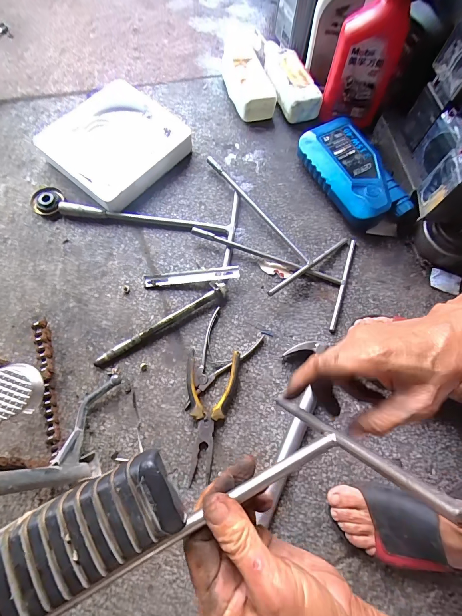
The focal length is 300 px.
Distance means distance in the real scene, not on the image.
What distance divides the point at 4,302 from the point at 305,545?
0.60 meters

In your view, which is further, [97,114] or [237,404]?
[97,114]

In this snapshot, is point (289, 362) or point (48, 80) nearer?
point (289, 362)

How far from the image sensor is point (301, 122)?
66.5 centimetres

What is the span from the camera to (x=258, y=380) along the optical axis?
0.48 m

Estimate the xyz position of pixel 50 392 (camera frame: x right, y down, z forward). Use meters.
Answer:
(-0.274, 0.129, 0.461)

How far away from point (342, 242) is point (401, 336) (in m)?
0.38

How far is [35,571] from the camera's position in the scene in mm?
146

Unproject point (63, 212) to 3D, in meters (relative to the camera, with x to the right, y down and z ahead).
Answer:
(-0.312, -0.177, 0.563)

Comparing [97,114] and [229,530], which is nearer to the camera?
[229,530]

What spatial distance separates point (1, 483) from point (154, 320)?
0.28m

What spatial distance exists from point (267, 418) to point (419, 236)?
44.0 centimetres

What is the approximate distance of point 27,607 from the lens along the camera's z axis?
0.14 meters

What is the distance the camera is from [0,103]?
681 millimetres

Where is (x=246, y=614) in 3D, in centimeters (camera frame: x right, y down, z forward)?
(0.9, 17.5, 17.3)

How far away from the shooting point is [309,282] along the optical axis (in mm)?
545

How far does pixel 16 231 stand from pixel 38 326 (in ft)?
0.70

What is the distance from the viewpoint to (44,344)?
0.47m

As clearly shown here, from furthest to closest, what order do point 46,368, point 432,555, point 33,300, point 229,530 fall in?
point 33,300
point 46,368
point 432,555
point 229,530

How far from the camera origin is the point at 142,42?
2.540 feet

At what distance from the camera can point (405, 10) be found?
507 millimetres

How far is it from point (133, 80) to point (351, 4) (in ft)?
1.61

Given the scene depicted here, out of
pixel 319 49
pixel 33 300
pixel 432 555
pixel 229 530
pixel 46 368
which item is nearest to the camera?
pixel 229 530
